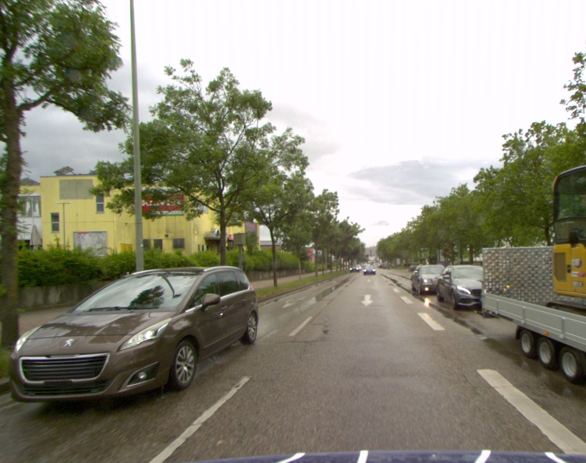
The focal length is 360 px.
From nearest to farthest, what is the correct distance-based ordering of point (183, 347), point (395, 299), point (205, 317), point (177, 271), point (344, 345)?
point (183, 347), point (205, 317), point (344, 345), point (395, 299), point (177, 271)

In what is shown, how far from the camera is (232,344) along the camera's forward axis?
638cm

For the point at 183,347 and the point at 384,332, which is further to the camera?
the point at 384,332

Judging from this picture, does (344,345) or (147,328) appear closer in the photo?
(147,328)

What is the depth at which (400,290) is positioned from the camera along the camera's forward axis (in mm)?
22137

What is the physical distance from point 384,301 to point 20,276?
13253 mm

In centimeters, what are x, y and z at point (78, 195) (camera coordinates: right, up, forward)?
(-2294, 358, 4640)

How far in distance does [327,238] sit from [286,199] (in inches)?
1143

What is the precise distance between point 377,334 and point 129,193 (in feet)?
30.1

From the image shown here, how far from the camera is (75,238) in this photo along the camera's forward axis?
4594cm

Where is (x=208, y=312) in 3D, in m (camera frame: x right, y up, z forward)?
(-1.18, -1.21, 5.56)

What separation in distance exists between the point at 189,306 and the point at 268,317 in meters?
6.20

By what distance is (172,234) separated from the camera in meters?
48.2

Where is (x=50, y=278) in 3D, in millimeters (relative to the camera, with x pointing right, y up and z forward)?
(-8489, -1819, 14992)

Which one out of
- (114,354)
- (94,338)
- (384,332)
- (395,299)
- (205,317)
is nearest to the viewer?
(114,354)

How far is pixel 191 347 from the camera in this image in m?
5.17

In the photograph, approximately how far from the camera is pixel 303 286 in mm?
27829

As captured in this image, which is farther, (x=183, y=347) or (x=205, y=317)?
(x=205, y=317)

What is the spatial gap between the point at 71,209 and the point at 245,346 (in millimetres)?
45606

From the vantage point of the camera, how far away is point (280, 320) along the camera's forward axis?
1136 centimetres

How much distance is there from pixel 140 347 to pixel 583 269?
18.6ft

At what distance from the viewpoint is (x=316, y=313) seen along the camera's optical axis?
41.5 ft

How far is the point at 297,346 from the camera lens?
7411mm
